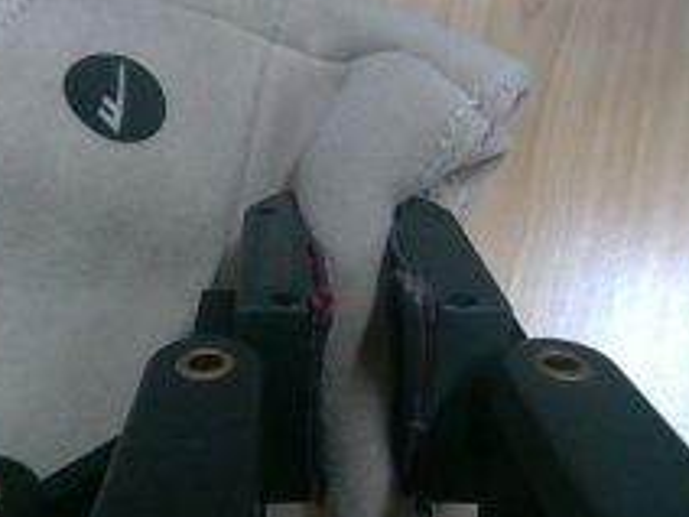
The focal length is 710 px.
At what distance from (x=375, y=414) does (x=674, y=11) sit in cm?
19.7

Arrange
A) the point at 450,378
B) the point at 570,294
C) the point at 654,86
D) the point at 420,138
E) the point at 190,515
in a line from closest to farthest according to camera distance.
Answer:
1. the point at 190,515
2. the point at 450,378
3. the point at 420,138
4. the point at 570,294
5. the point at 654,86

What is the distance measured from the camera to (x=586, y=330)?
19.5 centimetres

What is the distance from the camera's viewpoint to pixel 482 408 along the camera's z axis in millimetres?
79

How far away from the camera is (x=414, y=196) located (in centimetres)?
11.5

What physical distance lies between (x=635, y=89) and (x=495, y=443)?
0.17 meters

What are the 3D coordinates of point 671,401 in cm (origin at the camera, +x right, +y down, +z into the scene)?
(8.2, 3.6, 18.8)

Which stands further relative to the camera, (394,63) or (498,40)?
(498,40)

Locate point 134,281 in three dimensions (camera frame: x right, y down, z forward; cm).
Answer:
(-4.5, 0.5, 14.7)

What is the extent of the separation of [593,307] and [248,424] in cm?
15.3

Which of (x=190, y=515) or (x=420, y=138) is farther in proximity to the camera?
(x=420, y=138)

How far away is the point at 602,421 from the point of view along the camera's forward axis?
2.58 inches

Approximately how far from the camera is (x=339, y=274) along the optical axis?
9.7 cm

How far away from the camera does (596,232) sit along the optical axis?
205 mm

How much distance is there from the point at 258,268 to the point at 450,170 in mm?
50

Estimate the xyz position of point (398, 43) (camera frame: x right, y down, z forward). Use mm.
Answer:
(11, -45, 147)

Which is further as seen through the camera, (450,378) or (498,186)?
(498,186)

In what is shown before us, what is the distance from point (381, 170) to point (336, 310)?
3.0 cm

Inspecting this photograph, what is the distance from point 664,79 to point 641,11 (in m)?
0.03

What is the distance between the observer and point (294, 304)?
0.08 meters

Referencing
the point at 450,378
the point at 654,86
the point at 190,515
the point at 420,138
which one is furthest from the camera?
the point at 654,86

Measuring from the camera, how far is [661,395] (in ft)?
0.62

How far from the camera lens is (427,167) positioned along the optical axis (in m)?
0.12
